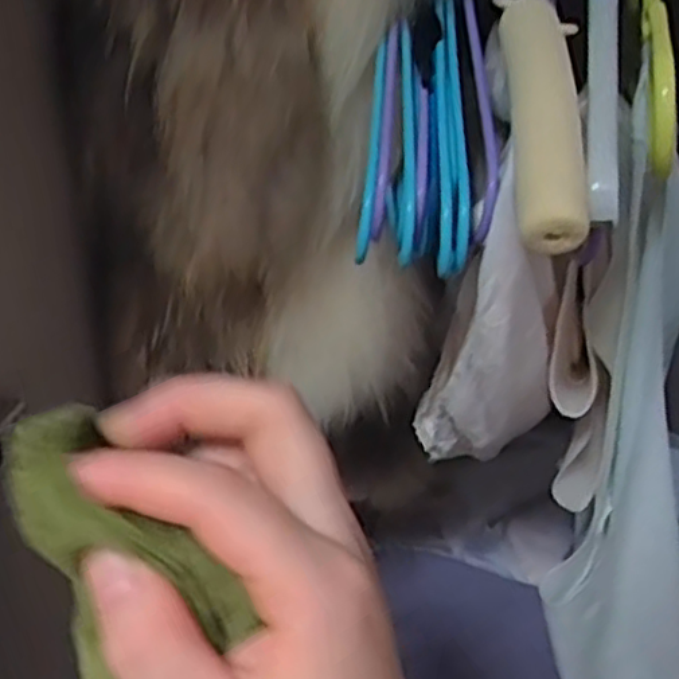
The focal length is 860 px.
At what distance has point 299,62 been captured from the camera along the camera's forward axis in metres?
0.318

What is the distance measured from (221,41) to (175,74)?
0.022 metres

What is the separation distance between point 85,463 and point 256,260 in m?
0.143

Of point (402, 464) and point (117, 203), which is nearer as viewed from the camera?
point (117, 203)

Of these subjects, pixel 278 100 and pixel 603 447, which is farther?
pixel 603 447

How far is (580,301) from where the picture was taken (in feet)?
1.208

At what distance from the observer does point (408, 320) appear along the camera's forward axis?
39.0 cm

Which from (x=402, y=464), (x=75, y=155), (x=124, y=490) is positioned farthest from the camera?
(x=402, y=464)

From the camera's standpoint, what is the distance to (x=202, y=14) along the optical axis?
308mm

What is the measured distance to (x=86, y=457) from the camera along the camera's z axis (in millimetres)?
207

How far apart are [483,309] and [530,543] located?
1.653ft

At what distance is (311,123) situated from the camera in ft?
1.080

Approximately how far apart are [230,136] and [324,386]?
13.1cm

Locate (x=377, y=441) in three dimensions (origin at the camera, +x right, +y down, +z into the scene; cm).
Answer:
(2.3, 6.4, 53.0)

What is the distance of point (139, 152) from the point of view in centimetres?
34.2

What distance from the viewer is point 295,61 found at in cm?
31.6

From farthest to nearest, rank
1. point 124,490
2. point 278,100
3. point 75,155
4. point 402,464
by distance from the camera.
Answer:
1. point 402,464
2. point 75,155
3. point 278,100
4. point 124,490

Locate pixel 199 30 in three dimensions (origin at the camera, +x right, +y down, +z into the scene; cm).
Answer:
(-5.0, -11.0, 30.9)

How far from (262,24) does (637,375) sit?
200 mm

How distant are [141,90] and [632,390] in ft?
0.759

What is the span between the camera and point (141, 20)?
326mm

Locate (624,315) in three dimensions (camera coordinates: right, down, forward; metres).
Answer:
(0.119, -0.010, 0.354)

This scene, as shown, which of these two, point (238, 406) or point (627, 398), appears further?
point (627, 398)
